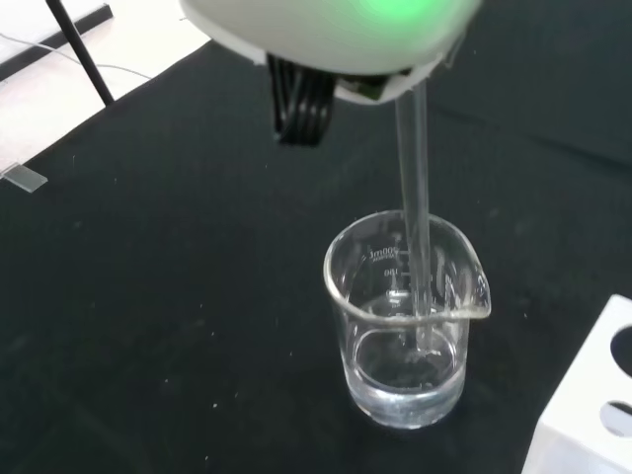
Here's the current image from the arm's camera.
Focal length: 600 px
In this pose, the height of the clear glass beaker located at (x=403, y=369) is 10.0 cm.
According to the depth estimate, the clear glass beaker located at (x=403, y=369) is 29.2 cm from the camera.
